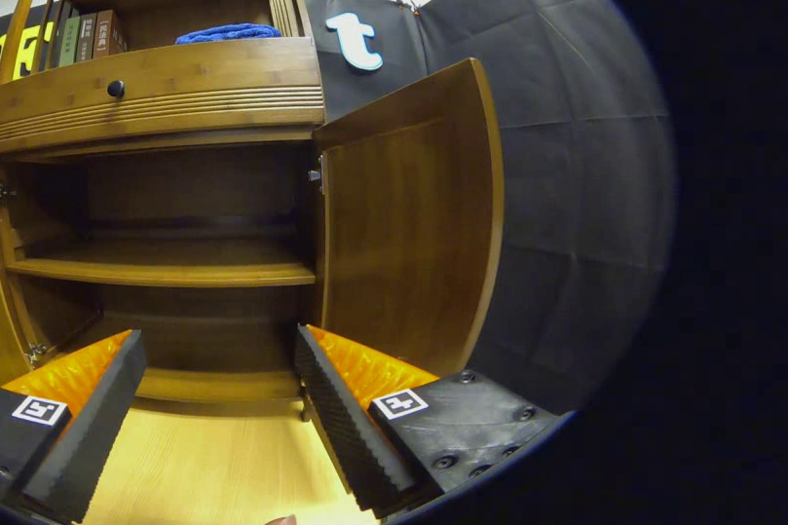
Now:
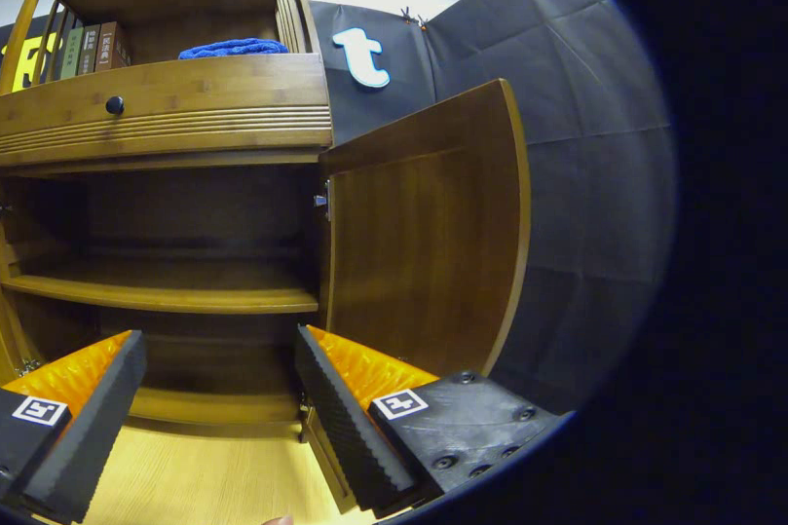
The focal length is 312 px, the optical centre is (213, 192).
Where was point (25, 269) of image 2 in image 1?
[30, 252]
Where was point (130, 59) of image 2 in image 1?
[126, 46]
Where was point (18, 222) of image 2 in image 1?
[22, 207]
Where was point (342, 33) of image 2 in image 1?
[335, 18]
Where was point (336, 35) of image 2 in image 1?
[329, 20]
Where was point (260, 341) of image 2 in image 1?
[260, 318]
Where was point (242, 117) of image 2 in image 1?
[238, 97]
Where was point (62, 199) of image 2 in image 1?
[64, 183]
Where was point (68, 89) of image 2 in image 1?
[69, 75]
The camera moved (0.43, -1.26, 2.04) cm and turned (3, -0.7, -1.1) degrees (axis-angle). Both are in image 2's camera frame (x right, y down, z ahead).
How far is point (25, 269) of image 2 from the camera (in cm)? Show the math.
Match in image 1: (30, 252)
Lens distortion: too large to triangulate
Depth ≈ 50.8 cm
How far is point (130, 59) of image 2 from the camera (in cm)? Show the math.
Match in image 1: (126, 46)
Lens distortion: too large to triangulate
Depth ≈ 77.1 cm
